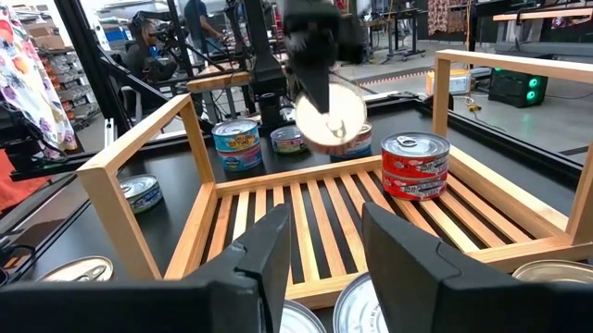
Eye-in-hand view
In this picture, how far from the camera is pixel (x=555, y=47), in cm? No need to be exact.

Estimated at 224 cm.

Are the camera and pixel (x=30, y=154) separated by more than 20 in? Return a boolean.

True

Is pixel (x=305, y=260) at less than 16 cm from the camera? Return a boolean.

False

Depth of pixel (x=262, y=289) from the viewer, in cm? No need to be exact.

It's 6 cm away.

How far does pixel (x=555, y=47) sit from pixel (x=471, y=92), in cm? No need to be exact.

About 131 cm.

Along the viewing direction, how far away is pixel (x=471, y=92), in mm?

3540 mm, roughly.

